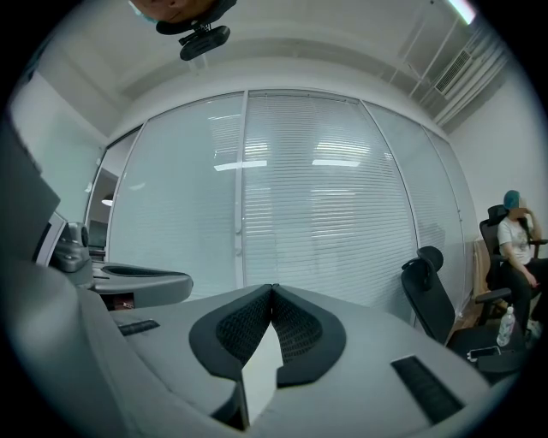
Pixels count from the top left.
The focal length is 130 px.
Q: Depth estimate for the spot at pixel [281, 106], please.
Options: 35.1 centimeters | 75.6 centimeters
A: 75.6 centimeters
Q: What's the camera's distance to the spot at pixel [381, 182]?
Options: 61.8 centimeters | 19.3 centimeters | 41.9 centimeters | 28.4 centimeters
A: 61.8 centimeters
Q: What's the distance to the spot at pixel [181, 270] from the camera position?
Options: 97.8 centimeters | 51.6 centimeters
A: 51.6 centimeters
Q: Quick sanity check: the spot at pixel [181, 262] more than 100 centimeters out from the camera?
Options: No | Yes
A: No
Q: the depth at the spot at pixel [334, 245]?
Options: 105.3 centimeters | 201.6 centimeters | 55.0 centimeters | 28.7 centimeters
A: 55.0 centimeters
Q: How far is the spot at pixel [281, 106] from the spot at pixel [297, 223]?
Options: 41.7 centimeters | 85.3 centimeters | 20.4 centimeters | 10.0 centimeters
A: 85.3 centimeters
